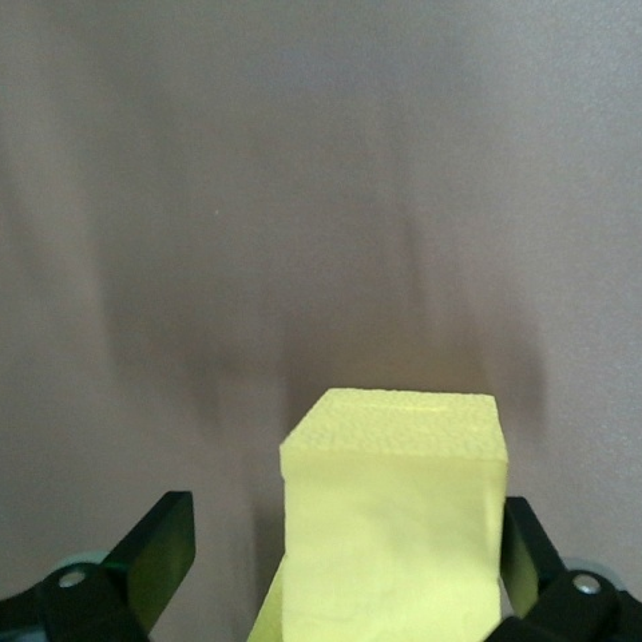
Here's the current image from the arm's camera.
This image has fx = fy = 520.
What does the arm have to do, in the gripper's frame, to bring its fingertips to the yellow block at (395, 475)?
It's 1.4 centimetres right, 2.8 centimetres up and 3.3 centimetres back.
